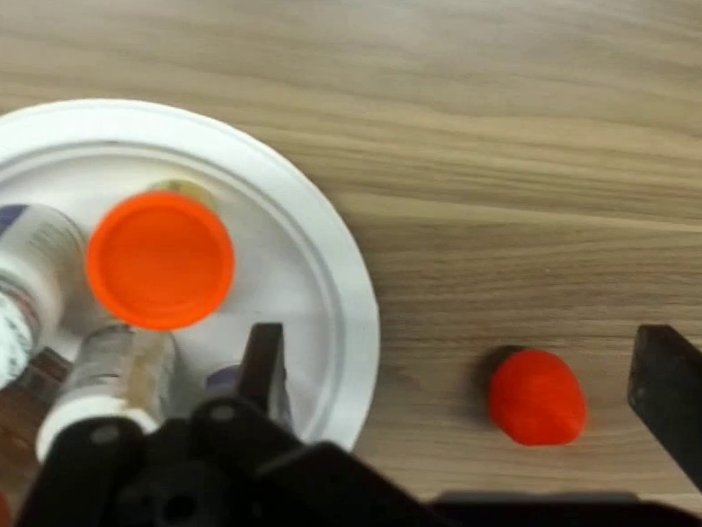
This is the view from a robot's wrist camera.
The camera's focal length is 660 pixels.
In terms of distance to the camera, between the spot at (131,102) and the ball at (536,398) the larger belongs to the ball at (536,398).
Along the camera's viewing axis, the spot at (188,106) is 10.6 inches out.
From the lens, the spot at (595,154) is about 12.0 inches away.
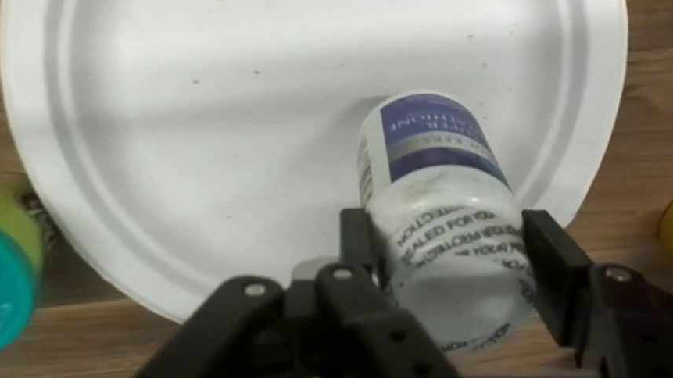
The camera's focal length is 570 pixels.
In terms of distance to the camera, between the plate at (292,23) and the bottle at (443,214) the larger belongs to the plate.
Along the camera's viewing axis, the spot at (270,79) is 8.5 inches out.
From the lens, the spot at (312,356) is about 4.7 inches away.
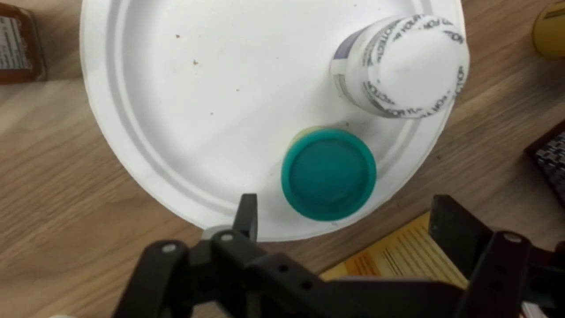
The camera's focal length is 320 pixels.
In terms of distance to the camera, between the spot at (264,203) and the teal lid at (328,174) the larger belongs to the spot at (264,203).
Along the camera's viewing axis, the spot at (110,127) is 7.7 inches out.
From the lens, the spot at (380,38) is about 4.8 inches away.
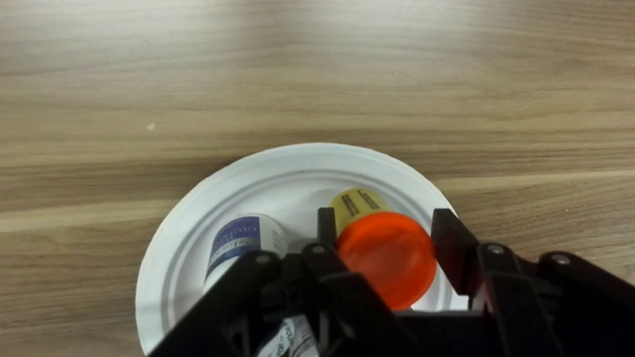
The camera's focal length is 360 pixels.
In terms of distance to the camera, between the spot at (199,126) and the lid at (390,263) the larger belongs to the spot at (199,126).
Along the camera's viewing axis, the spot at (117,98) is 8.0 inches out.
From the lens, the spot at (523,200) is about 10.3 inches away.
